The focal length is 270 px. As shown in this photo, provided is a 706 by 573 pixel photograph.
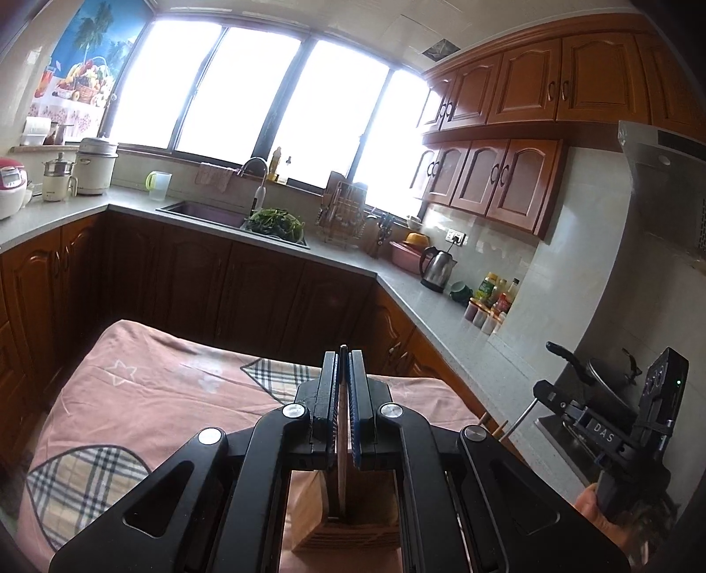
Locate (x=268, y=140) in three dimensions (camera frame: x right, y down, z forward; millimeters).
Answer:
(-487, -1010, 1613)

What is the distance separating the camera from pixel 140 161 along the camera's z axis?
1.303 m

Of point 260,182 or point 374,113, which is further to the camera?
point 374,113

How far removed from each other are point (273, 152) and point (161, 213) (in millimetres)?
810

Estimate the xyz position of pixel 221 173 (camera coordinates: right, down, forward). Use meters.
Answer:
(-0.726, -0.713, 1.452)

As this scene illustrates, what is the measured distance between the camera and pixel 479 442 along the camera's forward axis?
0.200 ft

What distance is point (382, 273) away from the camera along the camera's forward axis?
135.8 cm

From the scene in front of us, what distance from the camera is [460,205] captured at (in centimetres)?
122.4

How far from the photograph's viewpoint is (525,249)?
43.02 inches

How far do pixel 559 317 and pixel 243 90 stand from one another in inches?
85.40

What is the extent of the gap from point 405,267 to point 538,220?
97.0 cm

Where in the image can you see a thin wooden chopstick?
[342, 476]

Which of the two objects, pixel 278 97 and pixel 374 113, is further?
pixel 374 113

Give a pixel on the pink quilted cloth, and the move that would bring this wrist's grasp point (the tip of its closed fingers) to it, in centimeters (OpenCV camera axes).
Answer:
(146, 397), offset (-28.9, 12.7, 17.8)

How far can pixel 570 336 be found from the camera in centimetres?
62.0

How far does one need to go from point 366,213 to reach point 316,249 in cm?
46.0

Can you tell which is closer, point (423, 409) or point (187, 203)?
point (423, 409)

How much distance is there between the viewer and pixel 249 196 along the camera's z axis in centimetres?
153.9

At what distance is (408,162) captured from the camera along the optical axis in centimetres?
183.9
